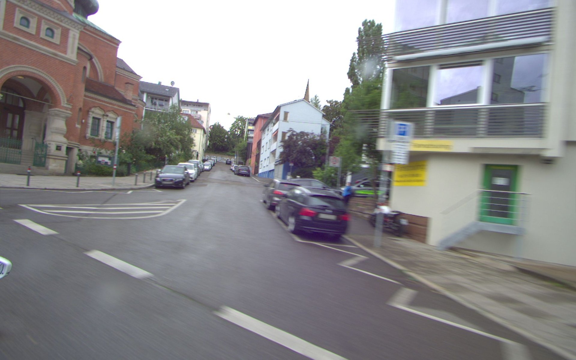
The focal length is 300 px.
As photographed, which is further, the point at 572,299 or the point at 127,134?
the point at 127,134

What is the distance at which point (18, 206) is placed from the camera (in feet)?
25.4

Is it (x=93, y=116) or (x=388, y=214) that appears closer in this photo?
(x=388, y=214)

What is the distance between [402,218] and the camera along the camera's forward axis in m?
10.6

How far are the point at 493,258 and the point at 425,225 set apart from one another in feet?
7.98

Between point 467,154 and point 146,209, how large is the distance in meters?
10.8

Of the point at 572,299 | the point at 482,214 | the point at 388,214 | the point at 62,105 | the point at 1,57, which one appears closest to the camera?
the point at 572,299

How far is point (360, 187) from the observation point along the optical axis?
20.6 metres

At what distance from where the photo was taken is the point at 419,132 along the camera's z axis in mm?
10407

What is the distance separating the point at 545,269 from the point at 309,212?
6107 millimetres

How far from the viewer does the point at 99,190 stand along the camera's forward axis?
14491 millimetres

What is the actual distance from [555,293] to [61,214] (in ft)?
36.7

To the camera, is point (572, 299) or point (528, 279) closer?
point (572, 299)

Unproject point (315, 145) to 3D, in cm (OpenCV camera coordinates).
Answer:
(285, -453, 3232)

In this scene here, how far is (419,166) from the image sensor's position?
10.9 m

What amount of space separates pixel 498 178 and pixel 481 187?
2.18 metres

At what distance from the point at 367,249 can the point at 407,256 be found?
1.07 metres

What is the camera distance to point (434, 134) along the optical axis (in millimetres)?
10018

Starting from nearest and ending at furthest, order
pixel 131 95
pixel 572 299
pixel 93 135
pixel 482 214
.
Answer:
pixel 572 299 → pixel 482 214 → pixel 93 135 → pixel 131 95

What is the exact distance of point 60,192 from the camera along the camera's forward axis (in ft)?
39.8

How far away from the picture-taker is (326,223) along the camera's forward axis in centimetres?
861

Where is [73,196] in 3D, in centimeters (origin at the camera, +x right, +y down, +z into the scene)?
(-809, 31, 1110)

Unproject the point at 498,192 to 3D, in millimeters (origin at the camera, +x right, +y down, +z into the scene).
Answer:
(6752, 124, 9546)
